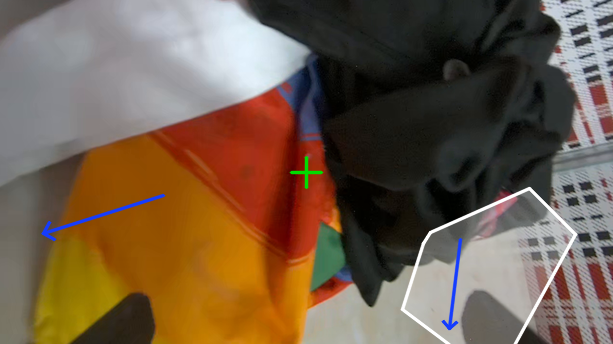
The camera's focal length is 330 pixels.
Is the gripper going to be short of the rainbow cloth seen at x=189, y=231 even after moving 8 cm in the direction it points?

Nope.

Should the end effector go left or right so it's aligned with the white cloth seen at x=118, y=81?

left

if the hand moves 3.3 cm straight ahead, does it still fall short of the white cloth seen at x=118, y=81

Yep.

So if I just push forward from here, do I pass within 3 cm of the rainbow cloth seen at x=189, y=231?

Nope.

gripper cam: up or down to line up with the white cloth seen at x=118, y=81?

up

